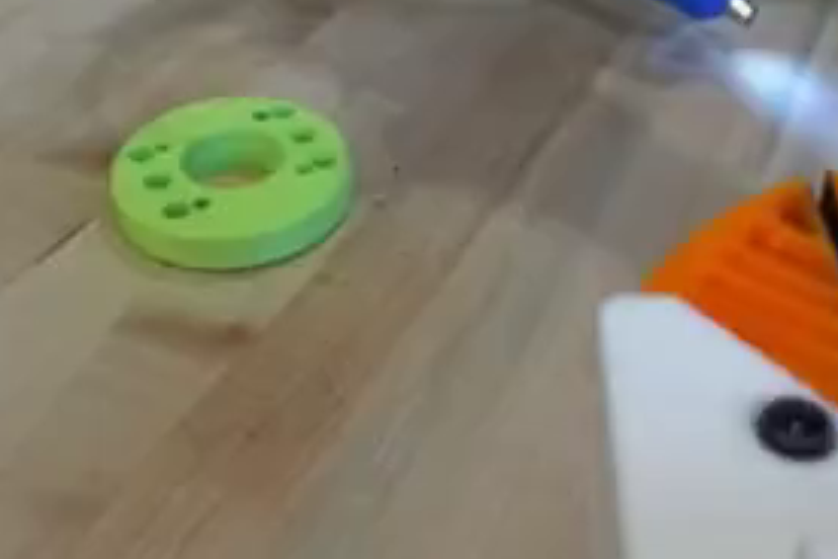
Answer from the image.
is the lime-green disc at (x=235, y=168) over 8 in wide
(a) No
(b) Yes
a
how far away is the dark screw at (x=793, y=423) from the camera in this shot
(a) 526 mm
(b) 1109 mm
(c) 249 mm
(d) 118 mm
d
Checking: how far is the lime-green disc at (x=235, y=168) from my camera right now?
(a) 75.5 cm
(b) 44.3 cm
b
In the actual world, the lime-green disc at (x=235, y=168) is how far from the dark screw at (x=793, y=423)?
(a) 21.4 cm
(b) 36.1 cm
b
